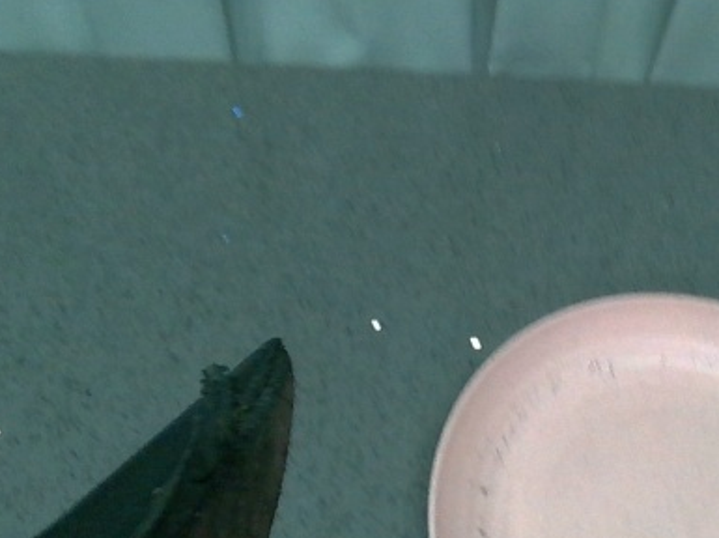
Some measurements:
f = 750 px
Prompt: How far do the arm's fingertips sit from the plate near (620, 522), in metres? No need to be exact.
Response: 0.25

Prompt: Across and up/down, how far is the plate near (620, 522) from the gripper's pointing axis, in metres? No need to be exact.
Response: 0.06 to the right, 0.20 down

